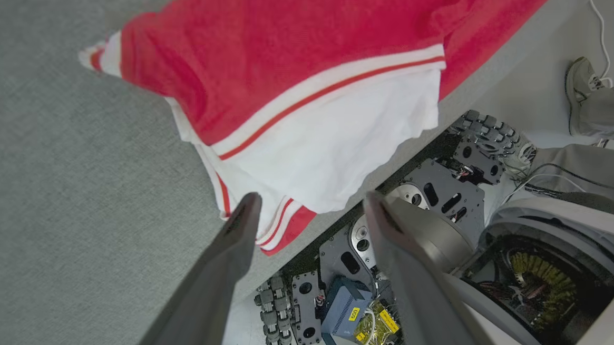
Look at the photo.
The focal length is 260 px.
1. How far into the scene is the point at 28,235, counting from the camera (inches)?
The camera is 6.1 inches from the point at 28,235.
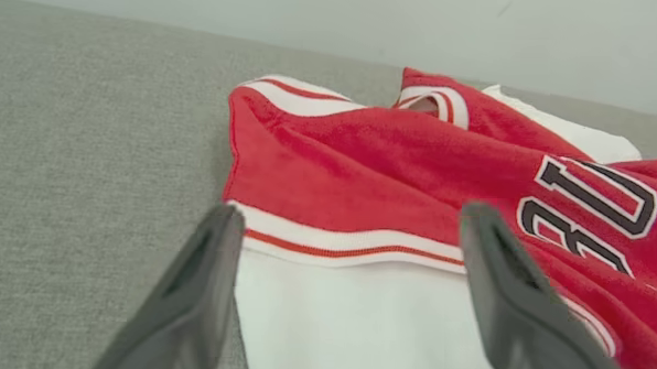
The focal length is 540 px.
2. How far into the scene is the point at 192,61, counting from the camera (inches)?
The camera is 13.2 inches from the point at 192,61.
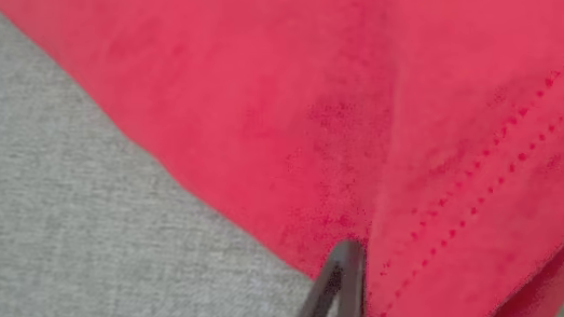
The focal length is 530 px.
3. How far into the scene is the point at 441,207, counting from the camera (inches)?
The camera is 3.3 inches from the point at 441,207.
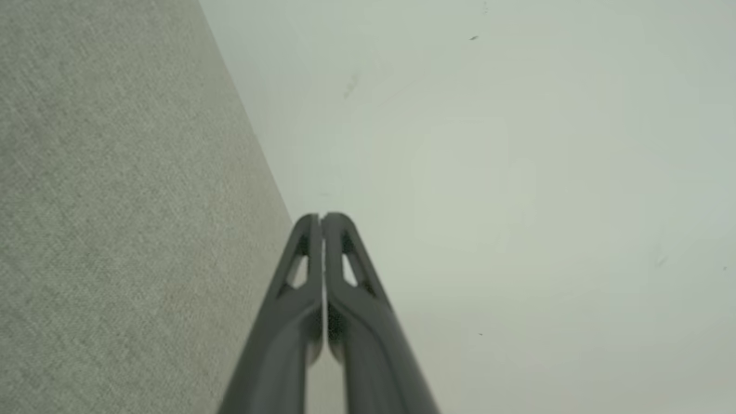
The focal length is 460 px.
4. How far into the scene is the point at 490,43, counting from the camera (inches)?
The camera is 22.2 inches from the point at 490,43.
